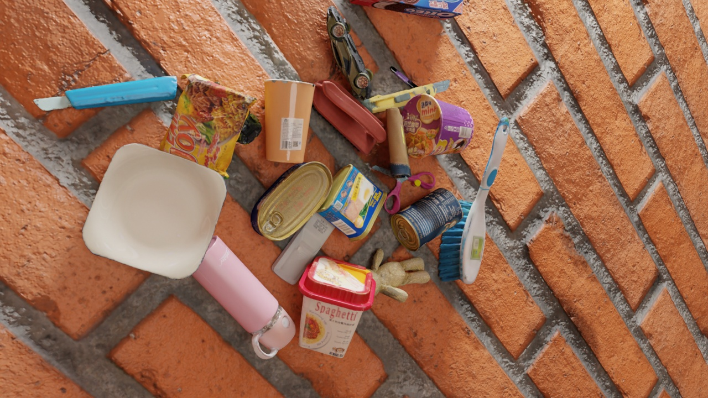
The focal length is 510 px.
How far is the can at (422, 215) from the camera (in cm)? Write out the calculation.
Opposite edges: (396, 238), (456, 198)
Real size parallel to the image plane ≈ 13.0 cm
Size in pixels = √((456 − 396)² + (238 − 198)²) = 72 px
Distance from the camera = focal length × real size / size in pixels = 510 × 13.0 / 72 = 92.1 cm
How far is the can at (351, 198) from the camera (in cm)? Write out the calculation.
Opposite edges: (333, 178), (378, 215)
Real size parallel to the image plane ≈ 9.6 cm
Size in pixels = √((378 − 333)² + (215 − 178)²) = 58 px
Distance from the camera = focal length × real size / size in pixels = 510 × 9.6 / 58 = 84.4 cm
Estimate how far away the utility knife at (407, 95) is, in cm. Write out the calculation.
Opposite edges: (363, 105), (449, 85)
Real size parallel to the image plane ≈ 15.8 cm
Size in pixels = √((449 − 363)² + (105 − 85)²) = 88 px
Distance from the camera = focal length × real size / size in pixels = 510 × 15.8 / 88 = 91.6 cm
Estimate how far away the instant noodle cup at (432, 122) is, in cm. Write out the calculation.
Opposite edges: (403, 125), (473, 125)
Real size parallel to the image plane ≈ 12.6 cm
Size in pixels = 473 − 403 = 70 px
Distance from the camera = focal length × real size / size in pixels = 510 × 12.6 / 70 = 91.8 cm
